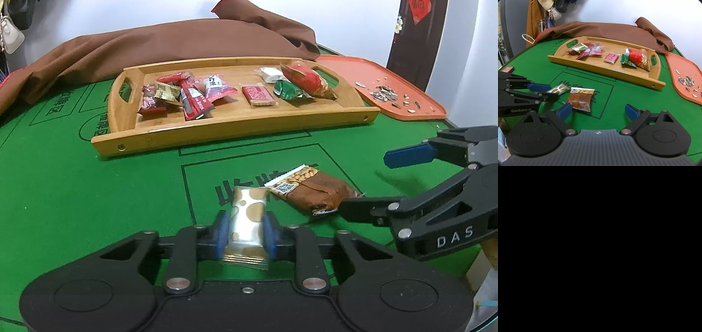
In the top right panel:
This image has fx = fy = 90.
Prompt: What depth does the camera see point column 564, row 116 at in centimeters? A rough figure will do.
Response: 11 centimetres

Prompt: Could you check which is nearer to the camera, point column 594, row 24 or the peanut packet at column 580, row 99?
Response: The peanut packet at column 580, row 99

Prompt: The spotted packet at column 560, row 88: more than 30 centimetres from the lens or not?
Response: No

